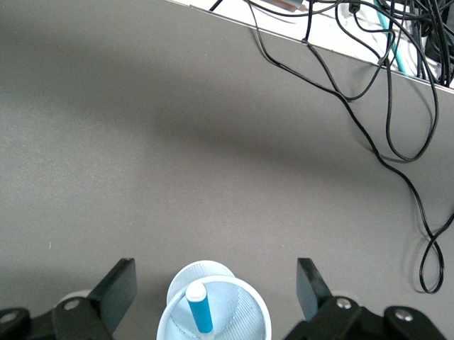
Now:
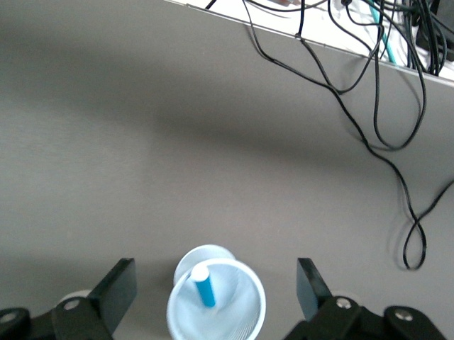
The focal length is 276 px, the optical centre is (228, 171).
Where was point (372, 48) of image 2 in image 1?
[381, 56]
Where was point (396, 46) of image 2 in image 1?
[405, 55]
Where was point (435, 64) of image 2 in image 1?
[446, 74]
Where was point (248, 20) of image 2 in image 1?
[254, 24]
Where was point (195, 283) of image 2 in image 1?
[190, 304]
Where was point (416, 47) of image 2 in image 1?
[426, 58]
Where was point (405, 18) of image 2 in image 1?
[414, 27]
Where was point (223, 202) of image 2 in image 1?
[223, 213]
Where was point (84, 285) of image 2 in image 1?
hidden
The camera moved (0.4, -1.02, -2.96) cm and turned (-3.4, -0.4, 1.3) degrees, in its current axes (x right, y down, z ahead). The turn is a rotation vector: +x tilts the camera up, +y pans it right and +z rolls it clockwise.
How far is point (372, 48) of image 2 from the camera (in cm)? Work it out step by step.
Same point in image 1: (381, 56)
Lens distortion: small
With the camera's turn undone = (381, 56) rotated by (3.4, 0.4, -1.3) degrees = (385, 32)
Disparity in y = 32 − 48 = -16 px
Pixels from centre = 32 − 171 = -139 px
Depth = (focal length × move down − pixels from centre × move ahead) / disparity = (276 × (-1.02) − (-139) × (-2.96)) / (-16) = (-281.52 − 411.44) / (-16) = -692.96 / (-16) = 43.3 cm
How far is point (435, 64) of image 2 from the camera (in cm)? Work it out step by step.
Same point in image 1: (446, 74)
Lens distortion: small
With the camera's turn undone = (446, 74) rotated by (3.4, 0.4, -1.3) degrees = (452, 49)
Disparity in x = 452 − 435 = 17 px
Pixels from centre = 452 − 228 = 224 px
Depth = (focal length × move right − pixels from centre × move ahead) / disparity = (276 × 0.4 − 224 × (-2.96)) / 17 = (110.4 − (-663.04)) / 17 = 773.44 / 17 = 45.5 cm
